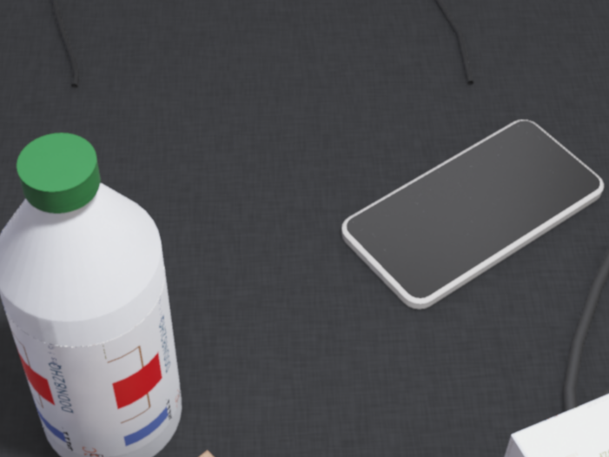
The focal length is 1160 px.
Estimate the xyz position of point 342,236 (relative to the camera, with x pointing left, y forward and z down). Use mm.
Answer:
(-22, 656, 5)

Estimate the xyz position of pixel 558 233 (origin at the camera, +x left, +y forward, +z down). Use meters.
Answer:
(-0.145, 0.663, 0.003)

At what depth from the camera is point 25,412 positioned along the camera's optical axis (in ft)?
1.919

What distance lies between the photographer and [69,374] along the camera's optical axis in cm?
49.5

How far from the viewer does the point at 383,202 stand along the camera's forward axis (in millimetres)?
664

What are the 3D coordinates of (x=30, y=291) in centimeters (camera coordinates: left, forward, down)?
(10.9, 46.3, 2.5)

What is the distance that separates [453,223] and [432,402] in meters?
0.113

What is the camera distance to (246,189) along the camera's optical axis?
680 millimetres

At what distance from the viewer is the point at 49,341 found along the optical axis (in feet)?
1.569

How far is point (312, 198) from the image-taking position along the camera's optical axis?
676 mm

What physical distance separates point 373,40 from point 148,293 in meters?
0.338

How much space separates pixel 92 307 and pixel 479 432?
0.723 feet

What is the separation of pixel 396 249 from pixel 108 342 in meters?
0.212

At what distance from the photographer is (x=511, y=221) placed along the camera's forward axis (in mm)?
657

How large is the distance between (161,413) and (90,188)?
15.0 centimetres

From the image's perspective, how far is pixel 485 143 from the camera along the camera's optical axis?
695 millimetres

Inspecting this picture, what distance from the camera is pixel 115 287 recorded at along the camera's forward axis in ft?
1.527

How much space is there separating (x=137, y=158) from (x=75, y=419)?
21.1 cm
